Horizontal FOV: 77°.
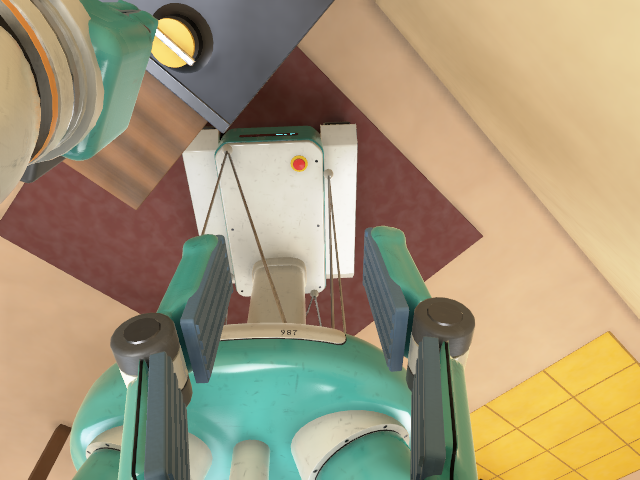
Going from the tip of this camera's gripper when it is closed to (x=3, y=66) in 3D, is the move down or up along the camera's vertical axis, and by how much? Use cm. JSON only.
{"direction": "up", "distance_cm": 5.5}

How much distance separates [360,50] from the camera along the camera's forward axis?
1179mm

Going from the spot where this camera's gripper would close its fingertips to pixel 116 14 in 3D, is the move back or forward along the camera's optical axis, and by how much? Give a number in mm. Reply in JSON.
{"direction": "forward", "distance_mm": 23}

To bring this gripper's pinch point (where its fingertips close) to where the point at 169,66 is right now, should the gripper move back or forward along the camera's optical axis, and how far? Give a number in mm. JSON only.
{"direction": "forward", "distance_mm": 253}

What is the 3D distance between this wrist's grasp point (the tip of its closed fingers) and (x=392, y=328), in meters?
0.039

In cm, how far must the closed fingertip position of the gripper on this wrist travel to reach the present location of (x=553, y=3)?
34.3

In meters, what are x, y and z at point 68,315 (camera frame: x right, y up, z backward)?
(-1.017, -0.305, -1.631)

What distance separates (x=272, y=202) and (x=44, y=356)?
1.344m

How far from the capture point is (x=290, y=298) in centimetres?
111.0

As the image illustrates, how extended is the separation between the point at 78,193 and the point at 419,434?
153.4cm

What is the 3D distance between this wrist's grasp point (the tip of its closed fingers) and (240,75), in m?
0.363

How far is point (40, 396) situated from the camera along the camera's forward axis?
1870mm

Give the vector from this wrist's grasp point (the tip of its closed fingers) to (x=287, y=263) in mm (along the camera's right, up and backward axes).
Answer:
(-93, -59, -1109)

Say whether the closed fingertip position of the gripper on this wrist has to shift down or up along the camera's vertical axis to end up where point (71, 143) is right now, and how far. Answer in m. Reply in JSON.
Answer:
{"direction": "up", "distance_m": 0.049}

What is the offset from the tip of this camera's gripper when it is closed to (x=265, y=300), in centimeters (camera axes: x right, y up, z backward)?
(-14.1, -15.2, -96.8)

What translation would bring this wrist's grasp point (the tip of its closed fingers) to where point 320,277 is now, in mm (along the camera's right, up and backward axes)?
(9, -109, -1182)

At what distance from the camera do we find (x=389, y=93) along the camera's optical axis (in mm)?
1246

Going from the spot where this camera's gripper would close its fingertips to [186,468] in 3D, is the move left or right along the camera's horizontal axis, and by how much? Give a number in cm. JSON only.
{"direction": "left", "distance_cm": 2.2}

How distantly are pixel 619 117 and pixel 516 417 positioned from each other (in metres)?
2.190

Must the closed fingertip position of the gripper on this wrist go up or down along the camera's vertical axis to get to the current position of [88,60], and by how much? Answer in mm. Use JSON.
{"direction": "up", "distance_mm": 73}
